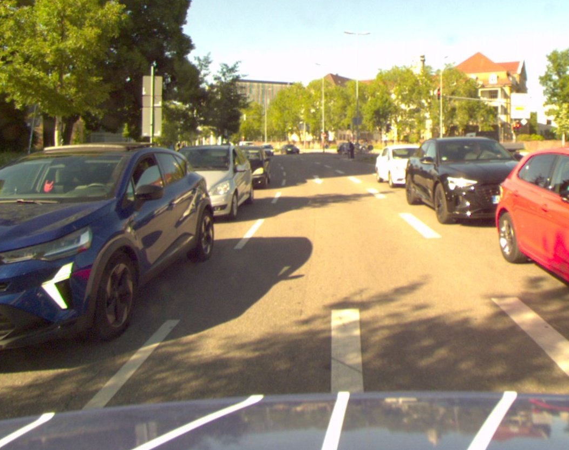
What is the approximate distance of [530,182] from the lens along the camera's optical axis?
561 centimetres

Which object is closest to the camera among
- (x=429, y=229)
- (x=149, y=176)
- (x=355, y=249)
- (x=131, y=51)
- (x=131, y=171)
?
(x=131, y=171)

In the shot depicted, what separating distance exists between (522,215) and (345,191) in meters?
11.3

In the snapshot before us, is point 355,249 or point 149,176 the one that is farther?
point 355,249

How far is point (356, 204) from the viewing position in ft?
42.7

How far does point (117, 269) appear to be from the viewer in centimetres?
446

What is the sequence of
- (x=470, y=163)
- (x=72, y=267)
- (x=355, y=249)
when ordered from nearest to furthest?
(x=72, y=267) → (x=355, y=249) → (x=470, y=163)

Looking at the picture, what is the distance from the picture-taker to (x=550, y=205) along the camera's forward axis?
4.73m

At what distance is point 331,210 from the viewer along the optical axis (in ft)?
40.1

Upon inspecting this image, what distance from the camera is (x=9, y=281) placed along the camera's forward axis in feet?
12.1

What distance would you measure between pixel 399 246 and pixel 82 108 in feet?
22.7

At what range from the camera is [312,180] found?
72.5 ft

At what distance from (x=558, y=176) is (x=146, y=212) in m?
4.02

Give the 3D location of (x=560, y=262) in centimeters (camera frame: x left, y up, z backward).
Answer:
(-252, -35, -433)

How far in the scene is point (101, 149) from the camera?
146 ft

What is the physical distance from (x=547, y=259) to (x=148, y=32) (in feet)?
114

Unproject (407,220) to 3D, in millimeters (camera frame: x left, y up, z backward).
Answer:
(-2620, 107, -10246)

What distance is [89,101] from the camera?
33.6 ft

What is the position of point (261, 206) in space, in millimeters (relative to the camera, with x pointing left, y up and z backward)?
(572, 558, -13691)

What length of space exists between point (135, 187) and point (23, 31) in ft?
18.0

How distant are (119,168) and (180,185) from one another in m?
1.30

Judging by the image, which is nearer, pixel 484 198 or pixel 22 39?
pixel 484 198

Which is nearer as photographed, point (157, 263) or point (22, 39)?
point (157, 263)
